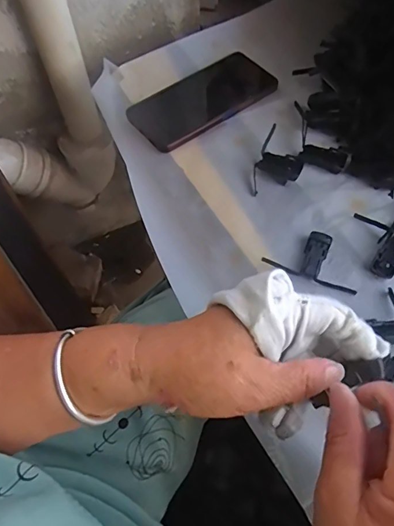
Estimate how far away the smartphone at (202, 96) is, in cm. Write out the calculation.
Edge pixels: (141, 133), (264, 69)
Actual span parallel to the image plane ≈ 15.7 cm
Span in pixels = sqrt((264 - 141)^2 + (133 - 69)^2) = 139 px
Focal length ≈ 440 px
Distance = focal length * actual span / span in pixels = 440 * 15.7 / 139 = 49.7 cm
